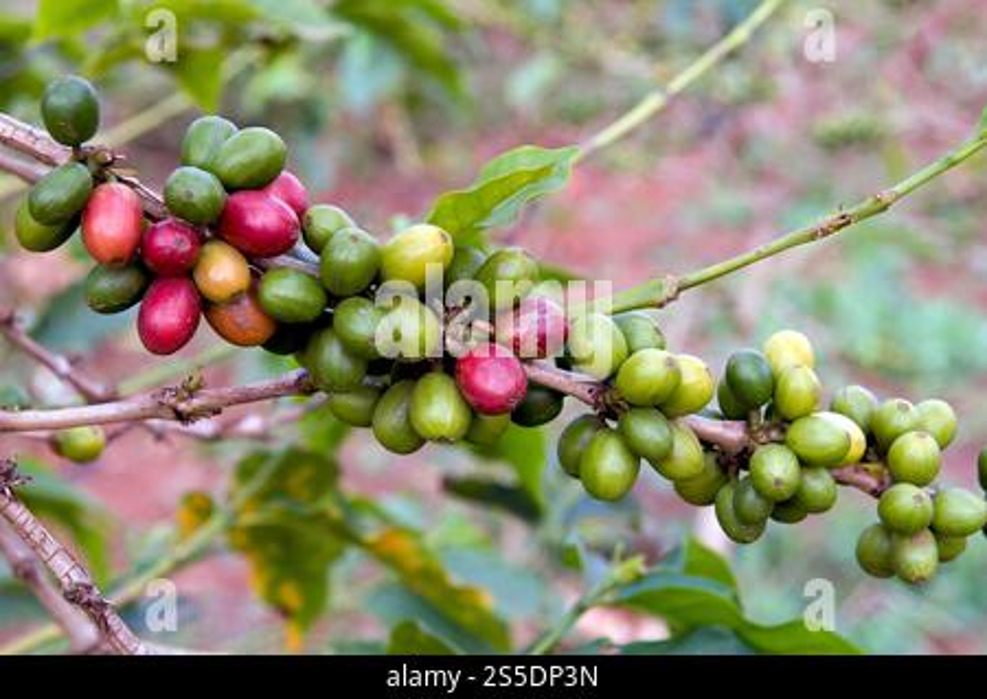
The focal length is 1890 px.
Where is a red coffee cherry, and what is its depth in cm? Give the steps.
Position in the image: (257, 224)
Edges: (222, 213), (297, 237)
Span in pixels = √((297 - 222)² + (237 - 213)²) = 79 px
Physical span ≈ 1.5 cm
Distance = focal length × physical span / span in pixels = 1890 × 1.5 / 79 = 35.9 cm
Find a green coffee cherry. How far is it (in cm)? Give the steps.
Position in the image: (395, 419)
Edges: (395, 384), (398, 452)
Span in pixels = √((398 - 395)² + (452 - 384)²) = 68 px
Physical span ≈ 1.4 cm
Distance = focal length × physical span / span in pixels = 1890 × 1.4 / 68 = 38.9 cm
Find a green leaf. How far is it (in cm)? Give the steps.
Position in the image: (503, 189)
Edges: (435, 224), (577, 150)
Span in pixels = √((577 - 435)² + (224 - 150)²) = 160 px
Physical span ≈ 3.3 cm
Distance = focal length × physical span / span in pixels = 1890 × 3.3 / 160 = 39.0 cm
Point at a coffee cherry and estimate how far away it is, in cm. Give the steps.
Position in the image: (112, 224)
Edges: (110, 264), (115, 182)
Span in pixels = √((115 - 110)² + (264 - 182)²) = 82 px
Physical span ≈ 1.6 cm
Distance = focal length × physical span / span in pixels = 1890 × 1.6 / 82 = 36.9 cm
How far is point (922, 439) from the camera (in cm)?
39.1
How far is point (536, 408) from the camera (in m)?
0.39
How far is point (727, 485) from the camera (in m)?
0.39
